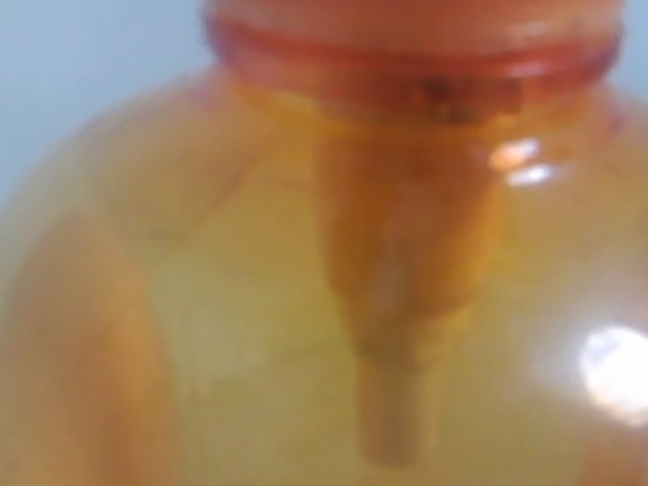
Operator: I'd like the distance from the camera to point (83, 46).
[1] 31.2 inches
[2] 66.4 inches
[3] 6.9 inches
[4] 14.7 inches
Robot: [4]
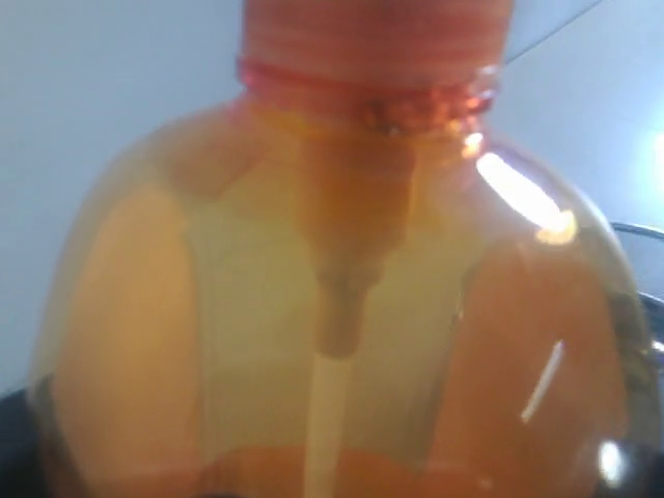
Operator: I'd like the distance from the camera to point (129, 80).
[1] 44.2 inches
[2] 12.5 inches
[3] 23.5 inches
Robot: [2]
